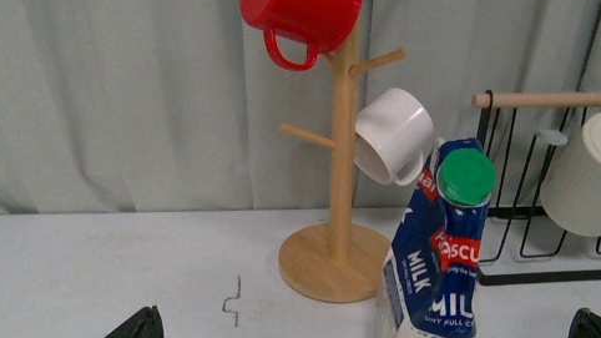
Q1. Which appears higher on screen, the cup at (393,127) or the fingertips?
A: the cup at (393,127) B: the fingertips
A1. A

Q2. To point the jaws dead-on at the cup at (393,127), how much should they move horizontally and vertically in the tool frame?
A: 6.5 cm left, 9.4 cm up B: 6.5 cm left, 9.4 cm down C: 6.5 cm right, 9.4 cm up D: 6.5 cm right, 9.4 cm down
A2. D

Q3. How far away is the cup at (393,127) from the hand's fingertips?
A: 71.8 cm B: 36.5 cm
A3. B

